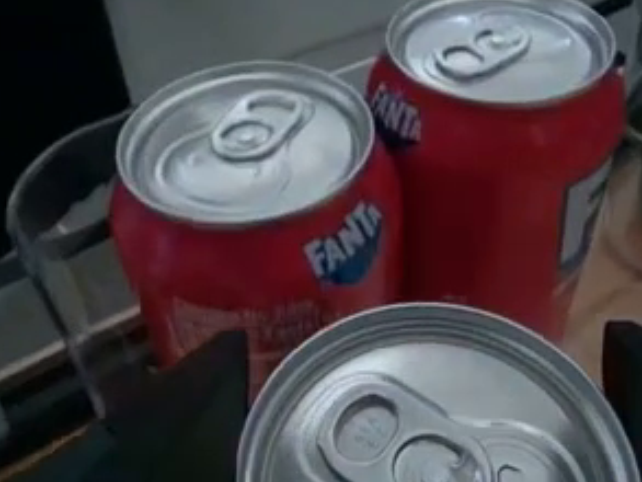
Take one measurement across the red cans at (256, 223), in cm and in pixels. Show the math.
Actual span ≈ 5.9 cm
Opposite edges: (126, 273), (394, 171)
Apparent span = √((394 − 126)² + (273 − 171)²) = 287 px
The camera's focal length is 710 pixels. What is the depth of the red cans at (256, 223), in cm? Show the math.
Distance = focal length × actual span / apparent span = 710 × 5.9 / 287 = 14.6 cm
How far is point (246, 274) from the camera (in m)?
0.136
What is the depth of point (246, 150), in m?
0.145
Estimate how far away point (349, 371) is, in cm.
9.3
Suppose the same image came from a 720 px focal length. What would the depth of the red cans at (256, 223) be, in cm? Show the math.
Distance = focal length × actual span / apparent span = 720 × 5.9 / 287 = 14.8 cm
